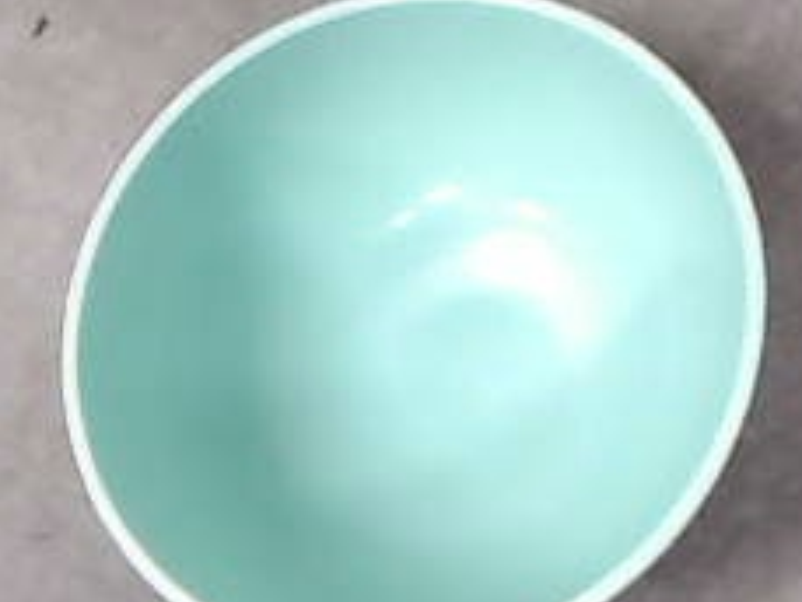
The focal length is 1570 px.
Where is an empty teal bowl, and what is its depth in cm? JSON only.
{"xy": [411, 320], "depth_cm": 31.4}
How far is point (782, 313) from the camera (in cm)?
29.6
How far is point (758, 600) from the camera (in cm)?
28.2
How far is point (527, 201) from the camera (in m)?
0.31
